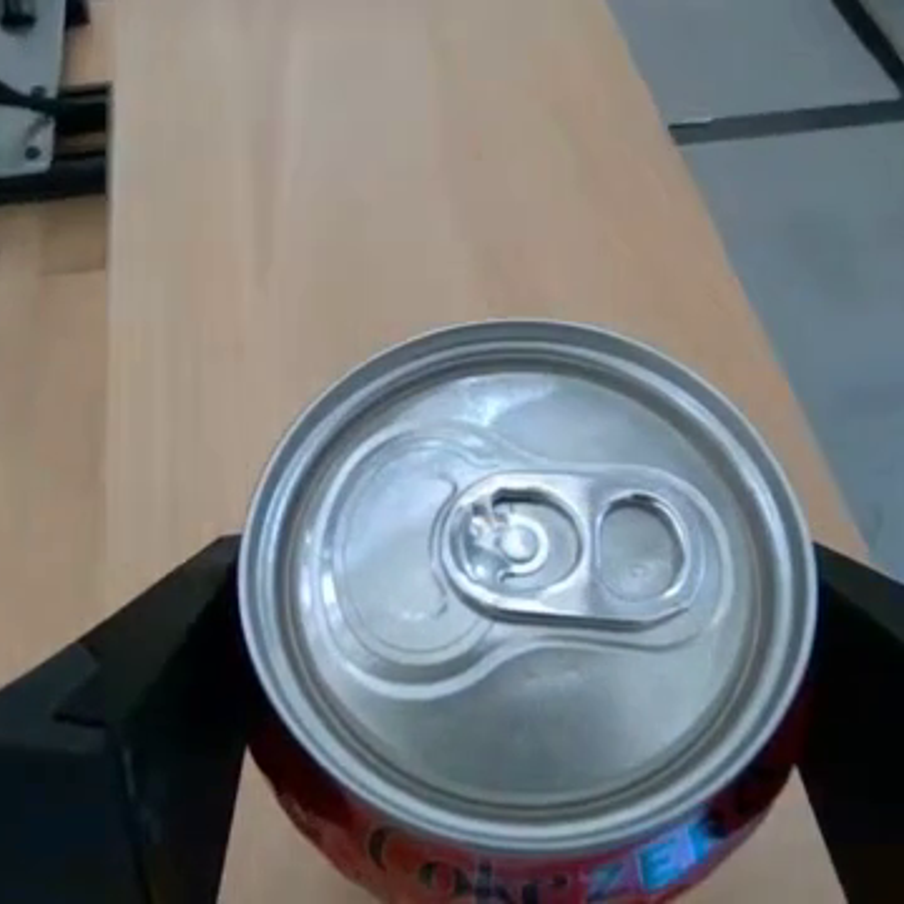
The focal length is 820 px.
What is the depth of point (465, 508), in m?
0.08
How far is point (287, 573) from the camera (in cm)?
8.2
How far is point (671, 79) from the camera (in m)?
1.99
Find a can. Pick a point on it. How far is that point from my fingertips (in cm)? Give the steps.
Where the fingertips would meet: at (502, 590), depth ≈ 10.9 cm
Can: at (531, 581), depth ≈ 7.8 cm
Ahead = object depth − fingertip depth = 7.8 − 10.9 = -3.1 cm
Right of the fingertips ≈ 0.0 cm
Down from the fingertips ≈ -0.6 cm
Distance = √(ahead² + right² + down²) = √((-3.1)² + 0.0² + (-0.6)²) = 3.2 cm
